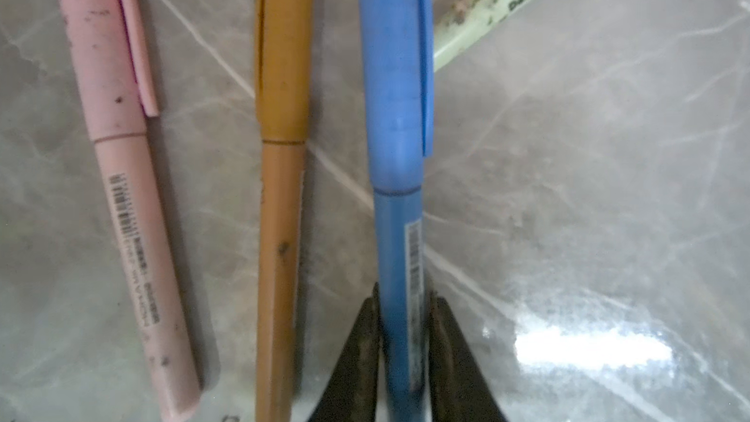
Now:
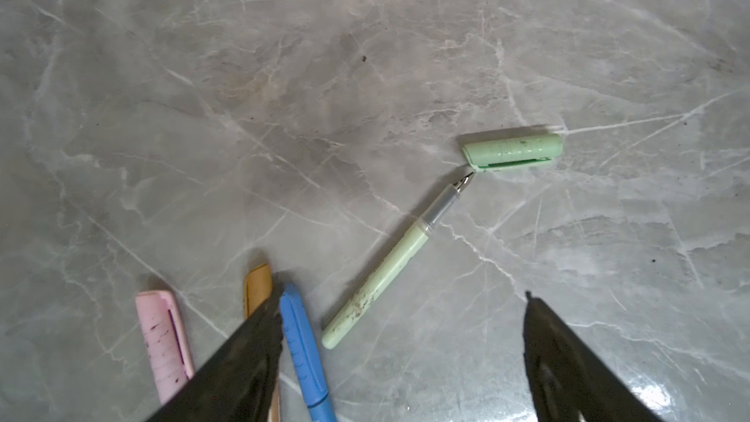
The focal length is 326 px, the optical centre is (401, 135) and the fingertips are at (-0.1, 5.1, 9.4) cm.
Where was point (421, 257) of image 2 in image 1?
out of view
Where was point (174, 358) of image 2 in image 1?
[118, 62]
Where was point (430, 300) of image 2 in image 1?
[618, 67]
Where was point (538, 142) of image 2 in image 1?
out of view
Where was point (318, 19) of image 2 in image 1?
out of view
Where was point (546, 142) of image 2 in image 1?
out of view
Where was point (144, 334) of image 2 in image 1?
[60, 0]
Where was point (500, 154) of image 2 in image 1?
out of view
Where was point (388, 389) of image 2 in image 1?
[503, 209]
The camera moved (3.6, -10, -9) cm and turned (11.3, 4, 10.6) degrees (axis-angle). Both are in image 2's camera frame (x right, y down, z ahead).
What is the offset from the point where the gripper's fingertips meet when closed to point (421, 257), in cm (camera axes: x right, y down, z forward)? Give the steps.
In image 1: out of view, so can't triangulate
Depth ~ 19.5 cm
Right of the camera ~ 1.2 cm
Down from the camera ~ 6.8 cm
Offset = (right, down, depth) - fingertips = (1.2, 6.8, 19.5) - (-0.1, 5.1, 9.4) = (1.3, 1.7, 10.1) cm
Is that point where the fingertips would close? no
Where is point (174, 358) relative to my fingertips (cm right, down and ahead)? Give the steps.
In image 1: (118, 62)
Lens distortion: small, but non-square pixels can throw off triangulation
Depth ~ 18.0 cm
Right of the camera ~ -12.6 cm
Down from the camera ~ 11.6 cm
Offset = (right, down, depth) - fingertips = (-12.6, 11.6, 18.0) - (-0.1, 5.1, 9.4) = (-12.5, 6.5, 8.6) cm
Is that point where the fingertips would close? no
